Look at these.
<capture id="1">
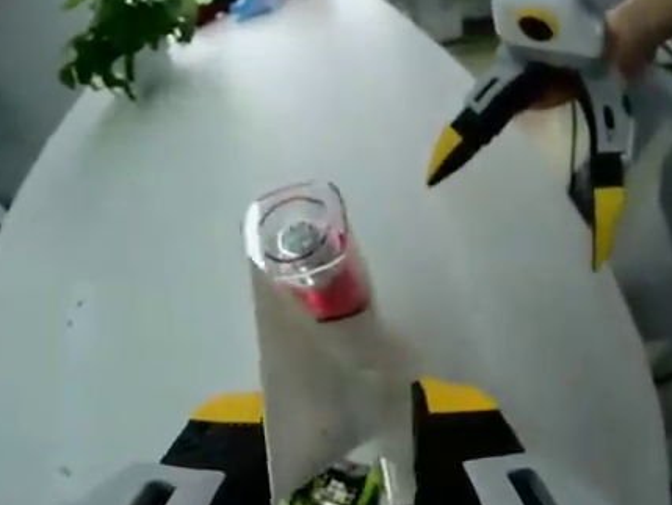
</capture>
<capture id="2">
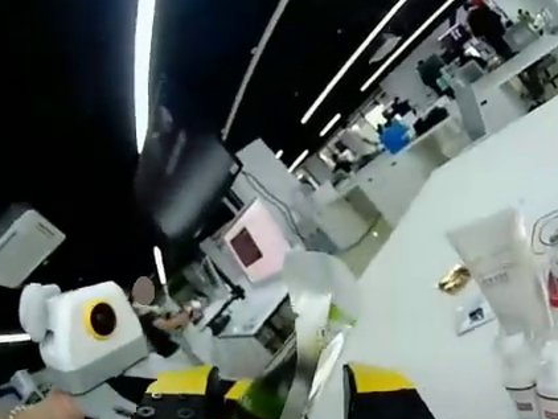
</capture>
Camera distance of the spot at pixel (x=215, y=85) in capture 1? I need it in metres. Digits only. 0.569
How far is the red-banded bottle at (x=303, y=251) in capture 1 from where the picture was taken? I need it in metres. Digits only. 0.115
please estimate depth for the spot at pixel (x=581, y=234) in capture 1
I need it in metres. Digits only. 0.254
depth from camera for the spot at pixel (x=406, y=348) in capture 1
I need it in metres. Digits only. 0.249
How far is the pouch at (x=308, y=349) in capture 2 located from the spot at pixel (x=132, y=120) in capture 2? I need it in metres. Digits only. 2.984
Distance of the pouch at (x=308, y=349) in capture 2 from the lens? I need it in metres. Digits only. 0.101
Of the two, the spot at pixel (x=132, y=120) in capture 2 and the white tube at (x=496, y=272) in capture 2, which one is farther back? spot at pixel (x=132, y=120) in capture 2
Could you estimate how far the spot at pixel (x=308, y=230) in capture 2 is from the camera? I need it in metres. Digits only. 4.120
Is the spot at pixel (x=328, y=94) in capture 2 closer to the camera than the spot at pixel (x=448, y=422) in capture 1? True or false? False
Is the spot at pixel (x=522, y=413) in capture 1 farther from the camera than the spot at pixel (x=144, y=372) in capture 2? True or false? True
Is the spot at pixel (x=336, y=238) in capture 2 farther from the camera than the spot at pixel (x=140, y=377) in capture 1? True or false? True
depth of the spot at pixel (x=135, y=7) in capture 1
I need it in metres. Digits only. 0.475
